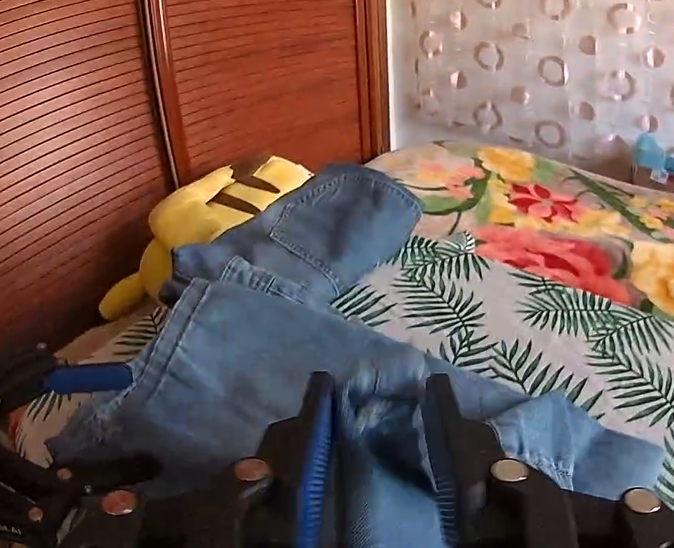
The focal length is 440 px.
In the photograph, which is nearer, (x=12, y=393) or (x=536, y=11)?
(x=12, y=393)

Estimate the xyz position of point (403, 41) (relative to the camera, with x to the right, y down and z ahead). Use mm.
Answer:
(332, -1241, 2130)

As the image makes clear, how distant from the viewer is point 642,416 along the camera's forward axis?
32.7 cm

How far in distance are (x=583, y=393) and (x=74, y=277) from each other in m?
0.886

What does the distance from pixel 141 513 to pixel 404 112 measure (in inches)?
99.64

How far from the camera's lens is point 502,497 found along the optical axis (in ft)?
0.237

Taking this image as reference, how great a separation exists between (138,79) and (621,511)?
0.960 metres

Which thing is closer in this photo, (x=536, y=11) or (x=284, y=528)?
(x=284, y=528)

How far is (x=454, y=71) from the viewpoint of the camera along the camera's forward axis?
6.723 ft

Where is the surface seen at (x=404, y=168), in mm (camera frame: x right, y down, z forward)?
(212, -337, 1387)

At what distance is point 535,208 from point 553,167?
340mm

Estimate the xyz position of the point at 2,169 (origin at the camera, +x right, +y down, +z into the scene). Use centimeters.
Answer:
(-60.4, -18.2, 61.5)

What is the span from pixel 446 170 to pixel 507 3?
1073 mm

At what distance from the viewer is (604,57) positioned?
153.7cm

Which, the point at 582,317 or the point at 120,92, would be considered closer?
the point at 582,317

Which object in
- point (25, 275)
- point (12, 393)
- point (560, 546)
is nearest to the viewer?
point (560, 546)

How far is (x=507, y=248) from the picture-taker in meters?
0.993

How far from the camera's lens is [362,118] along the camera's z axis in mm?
1368

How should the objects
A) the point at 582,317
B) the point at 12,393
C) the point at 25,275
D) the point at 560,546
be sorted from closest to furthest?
1. the point at 560,546
2. the point at 12,393
3. the point at 582,317
4. the point at 25,275

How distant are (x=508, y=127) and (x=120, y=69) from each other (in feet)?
6.048

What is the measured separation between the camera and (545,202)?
3.831 ft

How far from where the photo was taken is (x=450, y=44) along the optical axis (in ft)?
6.513

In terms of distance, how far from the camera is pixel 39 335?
75.2cm
